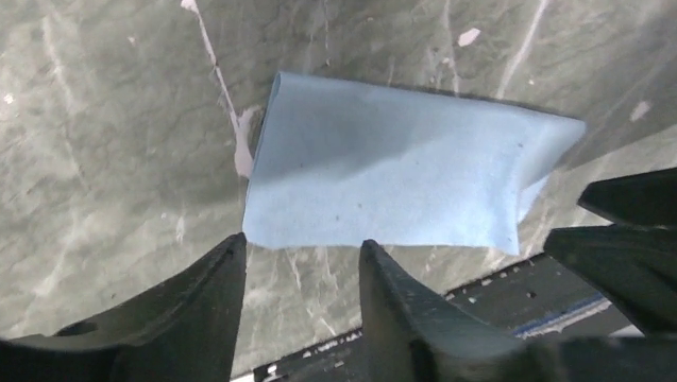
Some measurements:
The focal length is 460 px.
Tell me the distance between point (669, 243) and point (200, 192). Answer in cm.
approx. 15.5 cm
Give me the depth of point (592, 228). Answer in cm.
approx. 17.4 cm
camera to point (200, 192) longer than camera to point (641, 55)? Answer yes or no.
no
How far apart, point to point, are point (441, 62) and point (592, 228)? Answer in cm.
approx. 8.5 cm
Depth reading at point (669, 243)? Answer in cm.
approx. 14.9 cm
